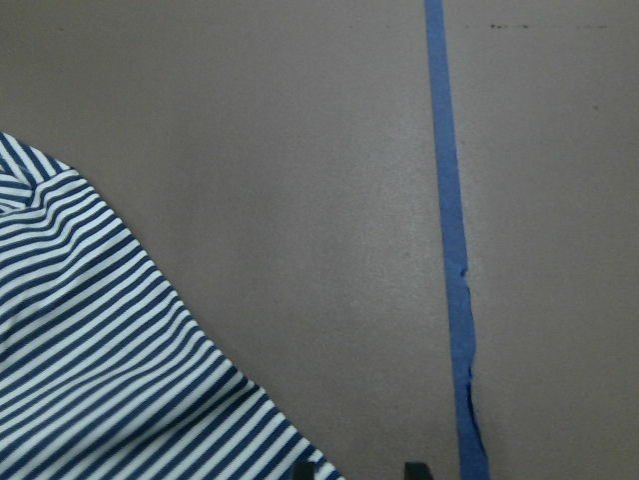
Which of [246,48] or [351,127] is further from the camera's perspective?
[246,48]

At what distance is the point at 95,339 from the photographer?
7.36 inches

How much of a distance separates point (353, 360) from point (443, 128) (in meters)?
0.12

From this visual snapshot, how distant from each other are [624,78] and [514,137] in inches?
2.91

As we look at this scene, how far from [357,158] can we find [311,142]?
0.98 inches

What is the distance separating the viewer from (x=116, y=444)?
16.6 cm

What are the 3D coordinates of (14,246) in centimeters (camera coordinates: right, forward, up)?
(-13.0, 19.5, -0.3)

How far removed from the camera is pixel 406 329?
0.19 meters

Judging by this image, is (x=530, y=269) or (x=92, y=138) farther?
(x=92, y=138)

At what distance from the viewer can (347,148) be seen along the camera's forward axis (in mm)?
226

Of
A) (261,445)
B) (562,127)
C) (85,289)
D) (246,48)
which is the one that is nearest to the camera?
(261,445)

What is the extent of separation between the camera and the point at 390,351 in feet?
0.60

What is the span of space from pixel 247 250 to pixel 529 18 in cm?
20.8

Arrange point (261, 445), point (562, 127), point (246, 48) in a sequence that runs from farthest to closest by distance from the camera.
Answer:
point (246, 48) → point (562, 127) → point (261, 445)

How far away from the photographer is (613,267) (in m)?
0.20

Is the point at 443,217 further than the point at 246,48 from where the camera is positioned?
No

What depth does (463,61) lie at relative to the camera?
24.9cm

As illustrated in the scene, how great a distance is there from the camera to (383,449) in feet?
0.55

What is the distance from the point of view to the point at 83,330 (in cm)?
18.8

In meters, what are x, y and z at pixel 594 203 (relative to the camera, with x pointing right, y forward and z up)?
(0.124, 0.209, 0.016)

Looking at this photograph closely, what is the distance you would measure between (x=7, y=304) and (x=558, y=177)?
243mm

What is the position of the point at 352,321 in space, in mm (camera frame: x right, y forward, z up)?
(13, 188, -34)

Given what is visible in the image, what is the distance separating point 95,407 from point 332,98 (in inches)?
6.95
